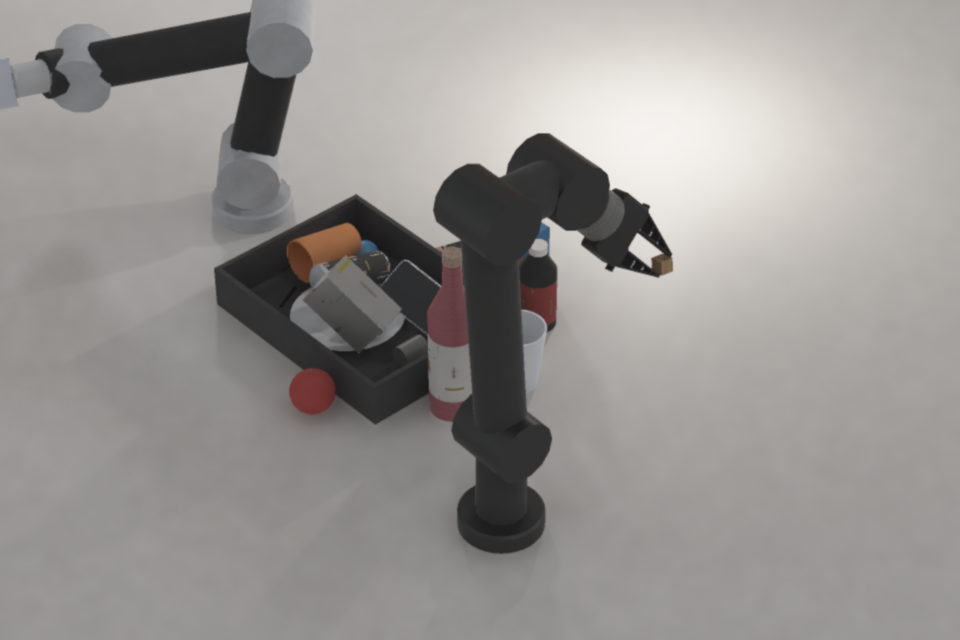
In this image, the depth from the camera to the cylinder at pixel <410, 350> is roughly three hundred ninety-eight centimetres.
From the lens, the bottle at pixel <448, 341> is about three hundred eighty centimetres away.
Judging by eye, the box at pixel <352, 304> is three hundred ninety-four centimetres from the camera.
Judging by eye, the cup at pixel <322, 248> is four hundred nine centimetres from the camera.
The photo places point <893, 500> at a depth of three hundred seventy-six centimetres.
